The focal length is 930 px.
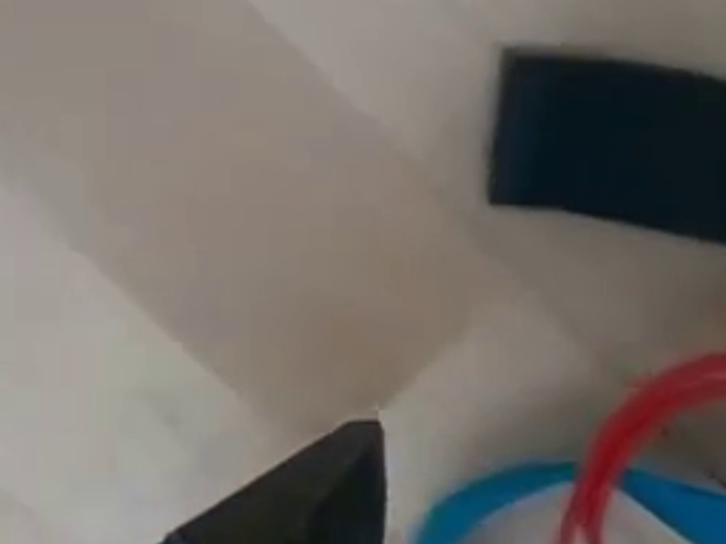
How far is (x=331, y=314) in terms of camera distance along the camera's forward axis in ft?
0.471

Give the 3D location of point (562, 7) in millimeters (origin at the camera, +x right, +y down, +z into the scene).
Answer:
(26, -34, 119)

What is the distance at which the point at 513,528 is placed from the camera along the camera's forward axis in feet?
0.473

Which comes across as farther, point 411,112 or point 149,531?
point 149,531

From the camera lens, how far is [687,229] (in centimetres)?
12.0

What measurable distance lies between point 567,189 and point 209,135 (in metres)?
0.053

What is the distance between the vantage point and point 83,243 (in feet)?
0.504

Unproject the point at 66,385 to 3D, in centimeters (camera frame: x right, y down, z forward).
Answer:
(-4.8, 1.9, 16.3)

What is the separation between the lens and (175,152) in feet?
0.472

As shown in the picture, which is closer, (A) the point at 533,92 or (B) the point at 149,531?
(A) the point at 533,92

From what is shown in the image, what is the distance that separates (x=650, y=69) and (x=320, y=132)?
0.047 metres

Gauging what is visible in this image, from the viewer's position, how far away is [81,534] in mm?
173

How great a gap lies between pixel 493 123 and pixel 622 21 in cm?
2.2

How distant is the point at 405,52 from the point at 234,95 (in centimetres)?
2.6

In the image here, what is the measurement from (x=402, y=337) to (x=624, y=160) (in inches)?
1.70

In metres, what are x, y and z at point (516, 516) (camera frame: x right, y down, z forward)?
(0.024, 0.039, 0.143)

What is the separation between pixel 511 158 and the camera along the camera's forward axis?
126 mm

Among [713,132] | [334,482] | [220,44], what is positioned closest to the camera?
[334,482]

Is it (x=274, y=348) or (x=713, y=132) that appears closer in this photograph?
(x=713, y=132)

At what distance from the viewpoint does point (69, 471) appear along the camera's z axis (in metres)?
0.169

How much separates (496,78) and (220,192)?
45 millimetres

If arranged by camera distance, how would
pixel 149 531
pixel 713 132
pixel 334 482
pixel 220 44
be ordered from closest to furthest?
pixel 334 482 → pixel 713 132 → pixel 220 44 → pixel 149 531

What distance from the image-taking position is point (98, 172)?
149 millimetres
